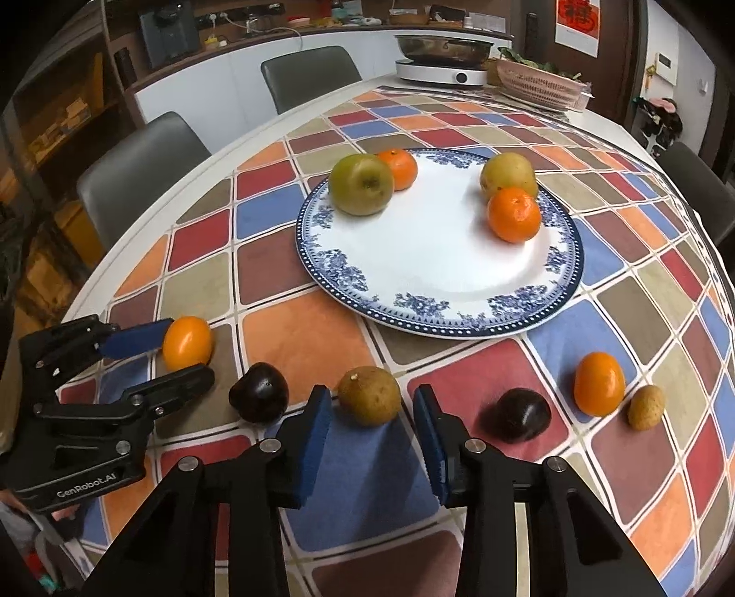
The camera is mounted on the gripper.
(1) Determine the bigger item in real life: the green apple or the brownish fruit @ [370, 395].
Solution: The green apple.
(2) Is the yellow pear farther from or closer to the camera than the brownish fruit @ [370, 395]? State which.
Solution: Farther.
(3) For the brownish fruit @ [370, 395] to end up at the yellow pear, does it shift right or left?
Solution: Right.
(4) Measured from the camera's view, what's the offset of the blue-rimmed plate @ [432, 317] from the yellow pear @ [508, 174] in left/right, up/down and forward/back?
Solution: Left 7.0 cm, down 10.5 cm, back 3.1 cm.
